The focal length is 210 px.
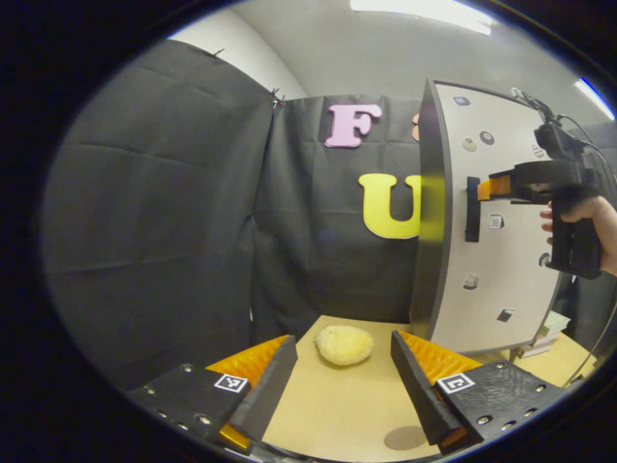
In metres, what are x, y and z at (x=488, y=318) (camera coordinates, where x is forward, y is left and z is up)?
(0.303, -0.414, -0.240)

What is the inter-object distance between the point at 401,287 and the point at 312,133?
950 millimetres

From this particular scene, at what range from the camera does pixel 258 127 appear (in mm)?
943

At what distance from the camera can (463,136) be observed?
0.311 metres

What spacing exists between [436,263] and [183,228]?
2.644 ft

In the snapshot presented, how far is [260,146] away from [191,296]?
2.804 ft

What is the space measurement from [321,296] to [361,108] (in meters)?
1.124

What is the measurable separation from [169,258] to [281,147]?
776mm

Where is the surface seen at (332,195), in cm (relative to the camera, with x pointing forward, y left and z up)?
(88.9, -10.4, 17.9)

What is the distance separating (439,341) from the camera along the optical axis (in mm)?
350

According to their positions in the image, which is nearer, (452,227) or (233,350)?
(452,227)

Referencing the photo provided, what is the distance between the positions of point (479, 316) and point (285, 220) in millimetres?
840

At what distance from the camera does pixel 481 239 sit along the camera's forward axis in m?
0.311

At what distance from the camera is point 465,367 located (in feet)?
0.204

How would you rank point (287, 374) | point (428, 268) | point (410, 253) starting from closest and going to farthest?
1. point (287, 374)
2. point (428, 268)
3. point (410, 253)

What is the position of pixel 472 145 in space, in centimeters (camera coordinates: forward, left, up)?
(30.3, -34.6, 22.4)

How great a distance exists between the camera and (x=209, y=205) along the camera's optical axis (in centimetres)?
75.7

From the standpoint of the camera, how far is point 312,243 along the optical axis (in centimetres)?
90.4

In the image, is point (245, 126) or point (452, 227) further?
point (245, 126)

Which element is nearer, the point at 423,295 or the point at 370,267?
the point at 423,295

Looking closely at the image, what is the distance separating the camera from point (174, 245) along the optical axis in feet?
2.058

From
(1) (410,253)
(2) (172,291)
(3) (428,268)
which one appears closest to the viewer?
(3) (428,268)

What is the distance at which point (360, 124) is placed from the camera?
35.47 inches
